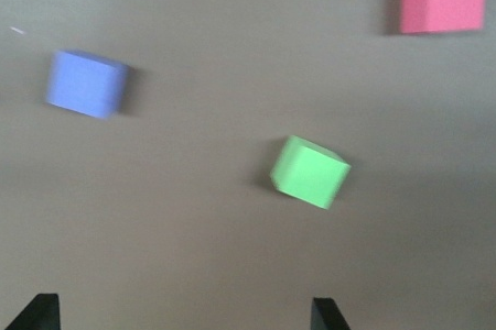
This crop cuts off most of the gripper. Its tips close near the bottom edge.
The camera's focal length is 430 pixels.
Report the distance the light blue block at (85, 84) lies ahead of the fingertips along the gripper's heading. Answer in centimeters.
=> about 30.5 centimeters
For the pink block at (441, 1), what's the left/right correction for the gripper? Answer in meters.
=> right 0.253 meters
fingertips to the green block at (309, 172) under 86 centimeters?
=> yes
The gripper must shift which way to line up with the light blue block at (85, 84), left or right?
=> left
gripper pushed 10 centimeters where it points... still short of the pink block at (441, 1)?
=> yes
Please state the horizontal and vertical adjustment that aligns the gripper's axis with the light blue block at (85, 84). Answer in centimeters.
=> left 12.7 centimeters, up 11.5 centimeters
